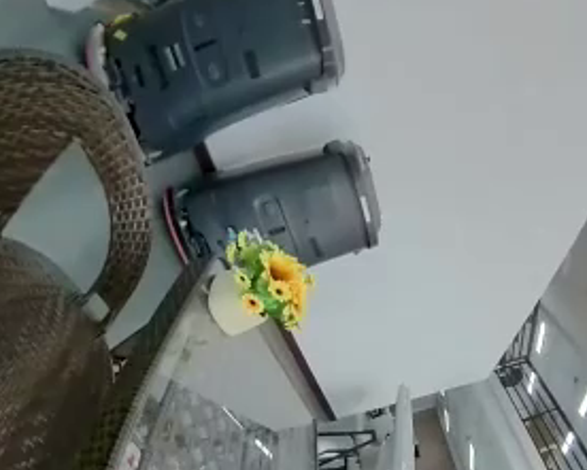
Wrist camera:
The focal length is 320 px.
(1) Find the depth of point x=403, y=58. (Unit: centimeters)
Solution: 191.6 centimeters.
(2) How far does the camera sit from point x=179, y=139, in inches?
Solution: 61.4 inches.
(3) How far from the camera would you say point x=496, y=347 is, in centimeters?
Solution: 273.2 centimeters.
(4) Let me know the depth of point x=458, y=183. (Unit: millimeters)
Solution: 2157 millimeters.
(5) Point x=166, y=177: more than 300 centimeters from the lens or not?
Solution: No.
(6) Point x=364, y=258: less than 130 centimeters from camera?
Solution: No.
